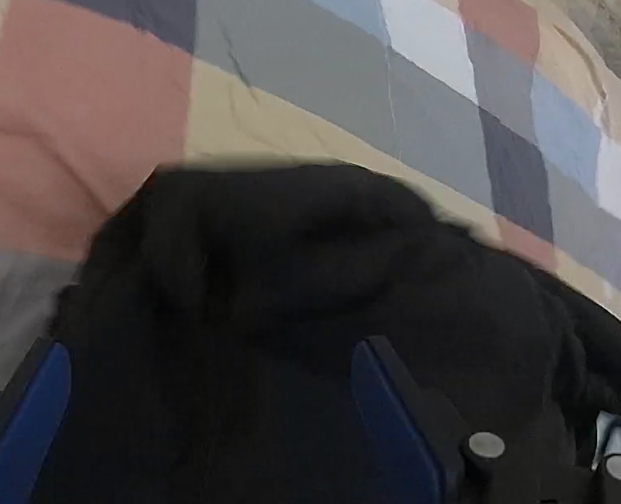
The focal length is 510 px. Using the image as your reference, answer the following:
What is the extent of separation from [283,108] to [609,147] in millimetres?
838

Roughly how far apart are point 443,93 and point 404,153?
152mm

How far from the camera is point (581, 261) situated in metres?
0.818

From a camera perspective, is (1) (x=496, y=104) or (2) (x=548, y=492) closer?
(2) (x=548, y=492)

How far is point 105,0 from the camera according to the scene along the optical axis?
0.386m

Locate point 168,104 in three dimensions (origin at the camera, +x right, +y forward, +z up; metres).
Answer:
(-0.119, 0.405, 0.126)

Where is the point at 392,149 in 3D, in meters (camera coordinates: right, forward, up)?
(0.096, 0.563, 0.114)

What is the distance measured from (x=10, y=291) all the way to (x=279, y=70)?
33.6 cm

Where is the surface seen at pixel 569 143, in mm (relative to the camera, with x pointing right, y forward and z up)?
(508, 864, 194)

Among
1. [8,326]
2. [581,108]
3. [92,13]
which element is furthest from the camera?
[581,108]

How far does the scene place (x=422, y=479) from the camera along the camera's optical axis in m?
0.079

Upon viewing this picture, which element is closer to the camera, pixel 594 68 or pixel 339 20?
pixel 339 20

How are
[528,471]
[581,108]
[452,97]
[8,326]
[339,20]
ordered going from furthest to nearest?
1. [581,108]
2. [452,97]
3. [339,20]
4. [8,326]
5. [528,471]

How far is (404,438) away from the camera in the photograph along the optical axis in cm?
8.9

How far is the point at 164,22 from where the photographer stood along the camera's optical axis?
420 mm

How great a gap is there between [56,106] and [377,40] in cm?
41.6

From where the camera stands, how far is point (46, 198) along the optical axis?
0.324 meters

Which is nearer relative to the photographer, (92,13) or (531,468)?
(531,468)

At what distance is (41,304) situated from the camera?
12.12 inches

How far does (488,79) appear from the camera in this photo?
0.742 m

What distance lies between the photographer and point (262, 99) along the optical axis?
46.8 centimetres

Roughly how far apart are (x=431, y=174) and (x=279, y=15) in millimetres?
258

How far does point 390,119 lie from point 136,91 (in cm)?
30.3
